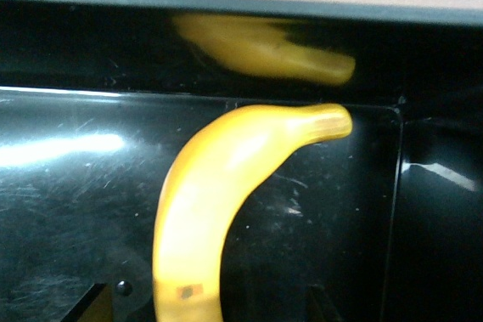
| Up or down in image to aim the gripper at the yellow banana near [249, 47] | up |
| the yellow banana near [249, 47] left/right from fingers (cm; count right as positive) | 1.7 |
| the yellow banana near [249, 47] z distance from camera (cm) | 10.5 |
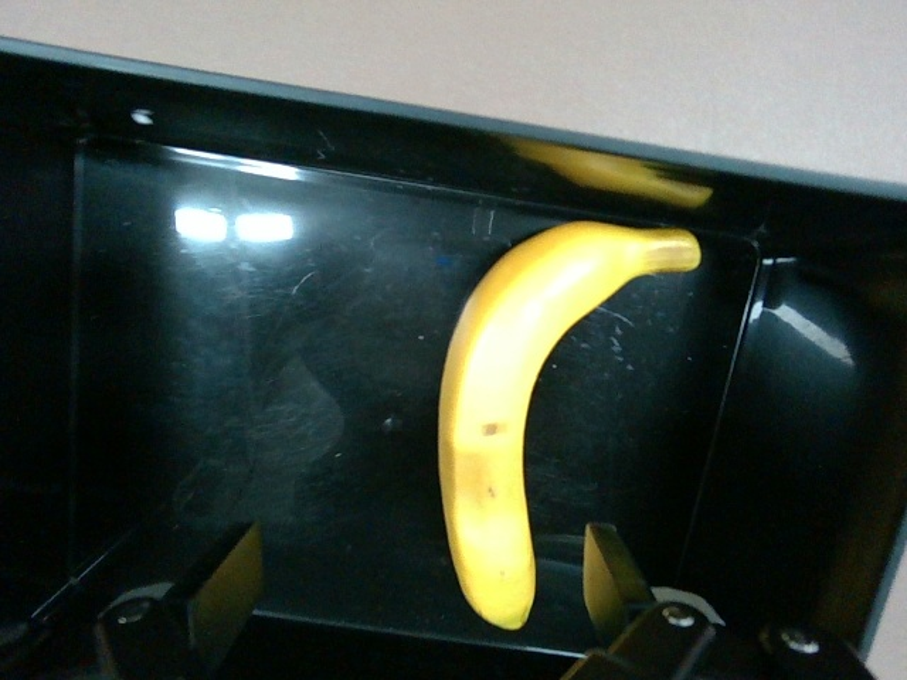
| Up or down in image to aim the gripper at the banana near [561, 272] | up |
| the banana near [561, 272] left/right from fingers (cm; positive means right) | 4.9 |
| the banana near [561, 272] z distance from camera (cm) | 20.7 |
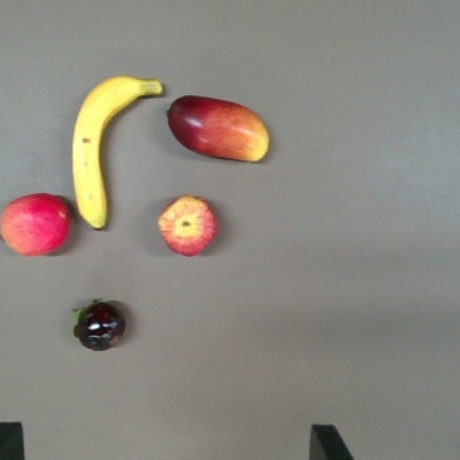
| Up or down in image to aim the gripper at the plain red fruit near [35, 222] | up |
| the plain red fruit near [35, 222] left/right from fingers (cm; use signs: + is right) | -17.6 |
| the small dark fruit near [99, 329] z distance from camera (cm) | 58.8 |
